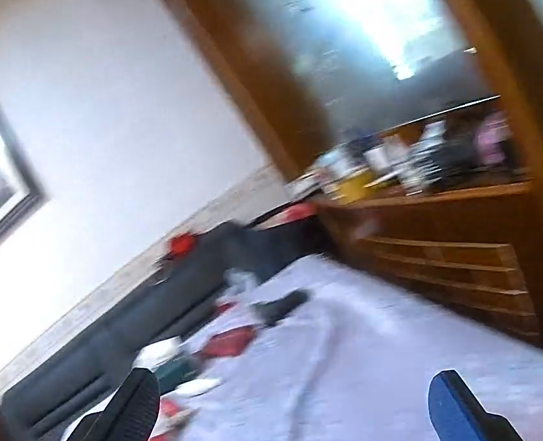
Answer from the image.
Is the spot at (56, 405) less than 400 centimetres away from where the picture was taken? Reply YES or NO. YES
